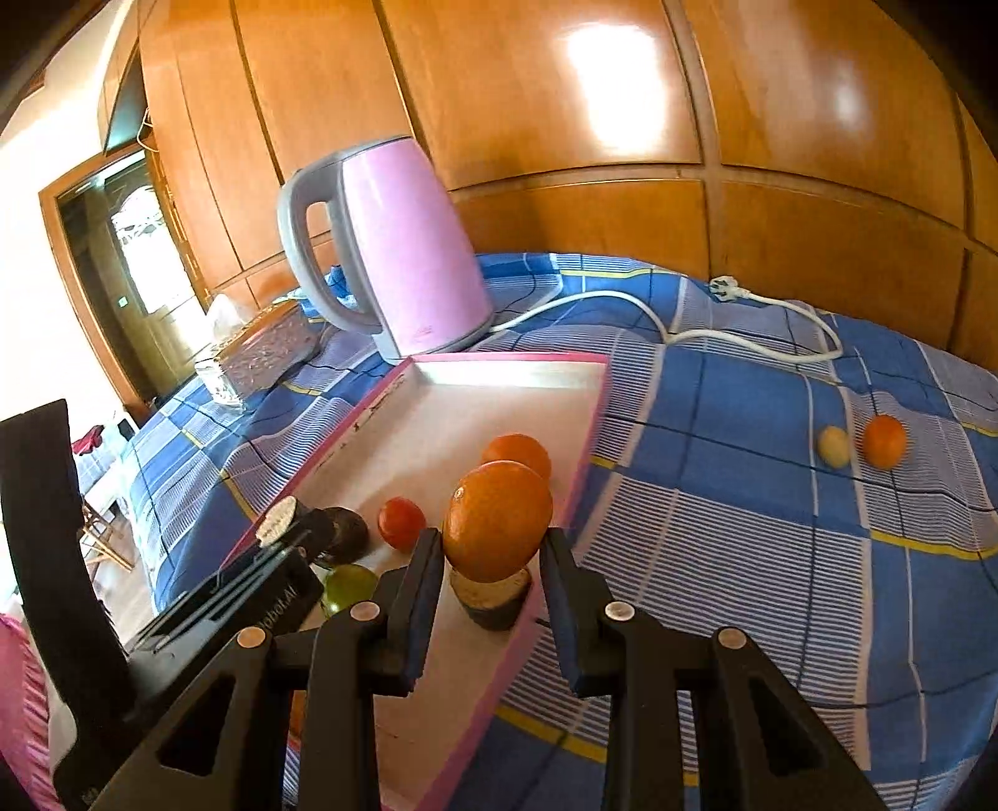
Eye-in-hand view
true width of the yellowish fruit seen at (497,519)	1.2 inches
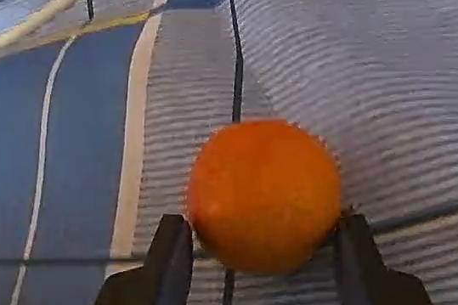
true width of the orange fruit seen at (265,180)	1.4 inches
